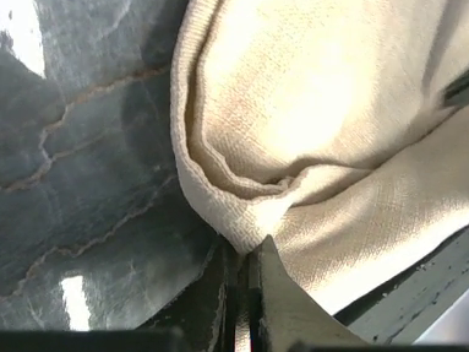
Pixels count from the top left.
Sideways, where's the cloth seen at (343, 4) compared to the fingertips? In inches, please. Right: 1.1 inches
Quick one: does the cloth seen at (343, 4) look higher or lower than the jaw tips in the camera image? Higher
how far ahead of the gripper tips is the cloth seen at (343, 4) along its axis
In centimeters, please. About 4.7 centimeters
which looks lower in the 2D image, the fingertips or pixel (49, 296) Pixel (49, 296)
